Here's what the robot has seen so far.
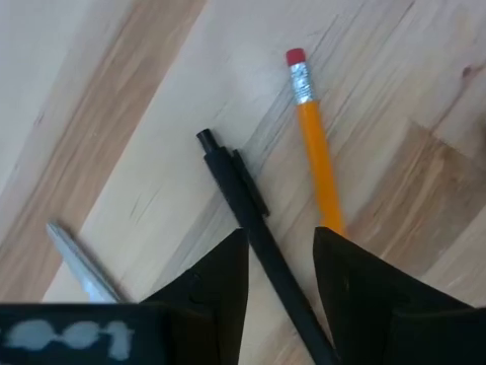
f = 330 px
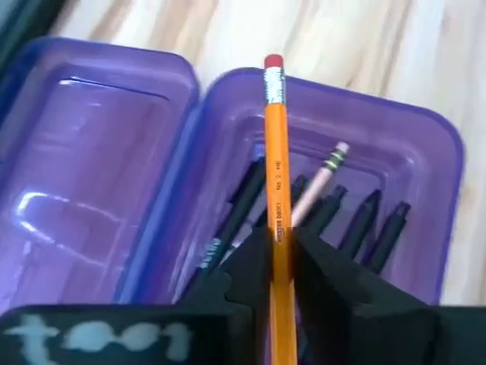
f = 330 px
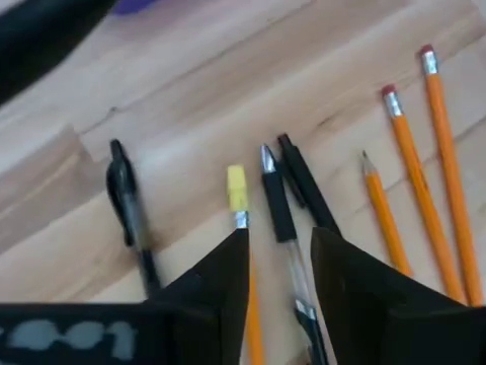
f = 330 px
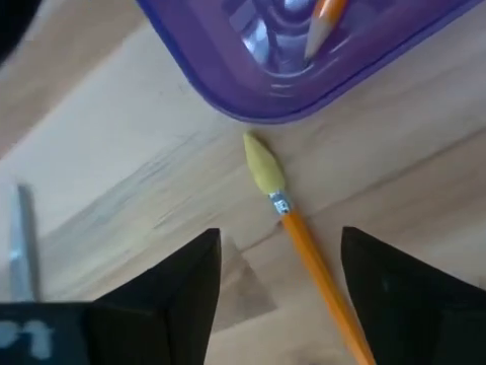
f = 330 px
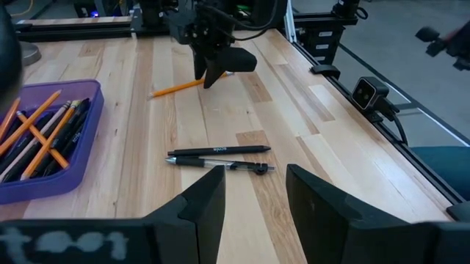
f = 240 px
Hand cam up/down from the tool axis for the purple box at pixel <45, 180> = down
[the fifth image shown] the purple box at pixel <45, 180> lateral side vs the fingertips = left
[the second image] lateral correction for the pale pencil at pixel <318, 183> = right
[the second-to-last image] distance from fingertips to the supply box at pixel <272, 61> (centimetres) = 6.2
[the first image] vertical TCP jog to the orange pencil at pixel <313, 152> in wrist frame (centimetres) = up 2.6
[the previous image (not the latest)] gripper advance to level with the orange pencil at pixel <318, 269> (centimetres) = 2.0
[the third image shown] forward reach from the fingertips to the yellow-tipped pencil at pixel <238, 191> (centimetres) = 6.7
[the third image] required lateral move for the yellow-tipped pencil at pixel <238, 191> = left
